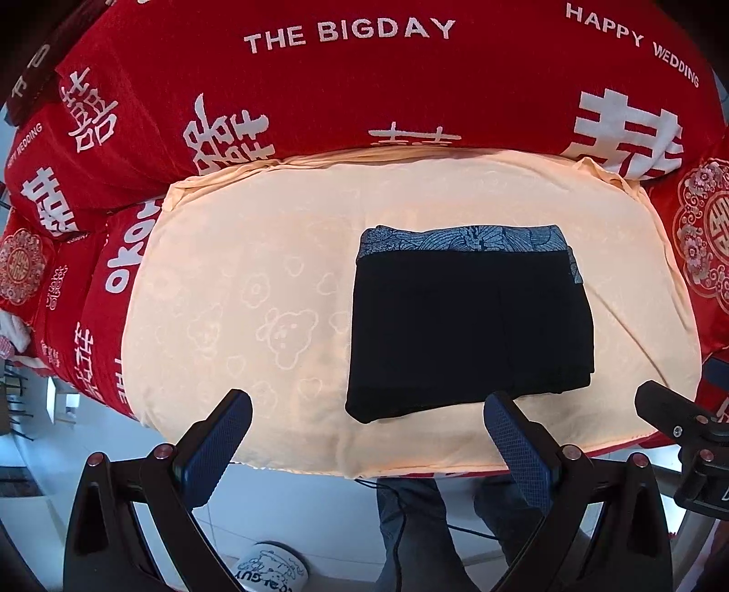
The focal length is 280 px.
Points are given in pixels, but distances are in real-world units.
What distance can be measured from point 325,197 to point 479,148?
30.2 cm

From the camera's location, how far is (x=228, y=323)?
0.398 metres

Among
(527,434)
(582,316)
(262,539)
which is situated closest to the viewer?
(527,434)

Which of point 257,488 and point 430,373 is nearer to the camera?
point 430,373

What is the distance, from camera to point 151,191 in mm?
509

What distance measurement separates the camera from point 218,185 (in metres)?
0.494

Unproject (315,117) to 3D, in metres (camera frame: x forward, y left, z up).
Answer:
(0.385, 0.084, 0.326)

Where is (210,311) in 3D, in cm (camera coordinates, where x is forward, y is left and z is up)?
(40.7, 25.2, -0.1)

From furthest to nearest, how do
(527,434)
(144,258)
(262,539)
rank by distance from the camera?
(262,539) > (144,258) > (527,434)

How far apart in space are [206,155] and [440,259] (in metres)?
0.500

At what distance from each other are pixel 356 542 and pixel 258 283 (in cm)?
94.1

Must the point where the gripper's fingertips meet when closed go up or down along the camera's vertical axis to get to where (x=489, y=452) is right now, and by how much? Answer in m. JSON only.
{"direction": "down", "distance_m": 0.155}

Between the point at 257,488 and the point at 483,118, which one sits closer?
the point at 483,118

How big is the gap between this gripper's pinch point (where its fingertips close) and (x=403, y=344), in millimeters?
223

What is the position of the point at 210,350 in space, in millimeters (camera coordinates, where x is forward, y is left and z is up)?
(386, 241, -62)

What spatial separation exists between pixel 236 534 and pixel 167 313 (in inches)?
39.04

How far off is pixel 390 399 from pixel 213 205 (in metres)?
0.492

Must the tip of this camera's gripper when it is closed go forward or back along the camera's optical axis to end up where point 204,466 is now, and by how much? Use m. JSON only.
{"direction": "back", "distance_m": 0.059}

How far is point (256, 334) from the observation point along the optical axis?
390 mm

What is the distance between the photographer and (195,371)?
1.241 ft

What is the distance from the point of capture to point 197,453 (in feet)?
0.229

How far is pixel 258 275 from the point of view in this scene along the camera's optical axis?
42.2cm

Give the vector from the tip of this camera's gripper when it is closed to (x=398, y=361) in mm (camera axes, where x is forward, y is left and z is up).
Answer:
(212, -42, -28)

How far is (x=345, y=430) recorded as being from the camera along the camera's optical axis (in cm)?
34.4

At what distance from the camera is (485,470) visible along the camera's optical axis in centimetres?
31.5

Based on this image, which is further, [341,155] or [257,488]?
[257,488]

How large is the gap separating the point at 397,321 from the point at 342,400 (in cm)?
12.6
